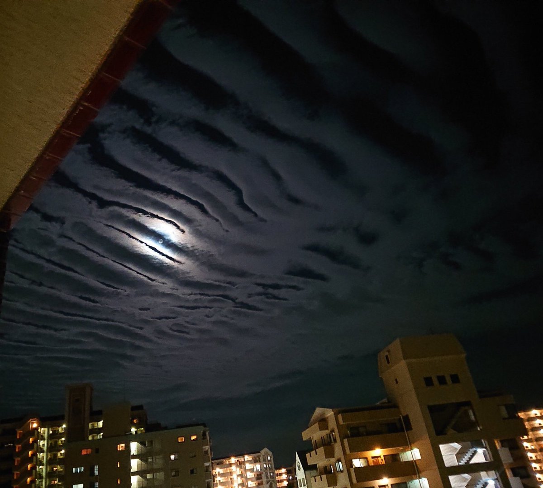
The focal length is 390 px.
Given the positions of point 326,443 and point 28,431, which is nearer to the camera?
point 326,443

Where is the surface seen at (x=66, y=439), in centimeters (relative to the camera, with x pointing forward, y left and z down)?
(5800, 3053, 2915)

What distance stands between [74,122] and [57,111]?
24 cm

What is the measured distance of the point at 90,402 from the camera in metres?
64.5

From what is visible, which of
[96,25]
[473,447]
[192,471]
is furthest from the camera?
[192,471]

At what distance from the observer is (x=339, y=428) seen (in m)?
34.0

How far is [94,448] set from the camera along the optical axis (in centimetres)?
5231

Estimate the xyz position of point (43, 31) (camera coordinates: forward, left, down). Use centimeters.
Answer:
(321, 189, -175)

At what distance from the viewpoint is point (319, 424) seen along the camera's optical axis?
36.0 meters

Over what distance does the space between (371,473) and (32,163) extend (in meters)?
35.3

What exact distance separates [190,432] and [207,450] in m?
9.02

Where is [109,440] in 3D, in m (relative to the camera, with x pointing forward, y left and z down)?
(52.50, 21.90, 26.51)

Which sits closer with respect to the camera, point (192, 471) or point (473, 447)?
point (473, 447)

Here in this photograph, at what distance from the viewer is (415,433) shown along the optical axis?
32406 mm

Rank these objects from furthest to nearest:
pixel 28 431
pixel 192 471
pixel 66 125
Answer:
pixel 28 431 → pixel 192 471 → pixel 66 125

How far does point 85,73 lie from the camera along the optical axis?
3.66 metres

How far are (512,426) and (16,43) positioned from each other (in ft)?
136

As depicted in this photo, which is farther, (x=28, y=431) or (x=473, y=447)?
(x=28, y=431)

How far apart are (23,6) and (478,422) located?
38307mm

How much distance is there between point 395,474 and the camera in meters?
31.6

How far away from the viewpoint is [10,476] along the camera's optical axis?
199ft

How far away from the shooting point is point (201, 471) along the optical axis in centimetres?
5119

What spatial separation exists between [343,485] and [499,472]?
40.0 ft
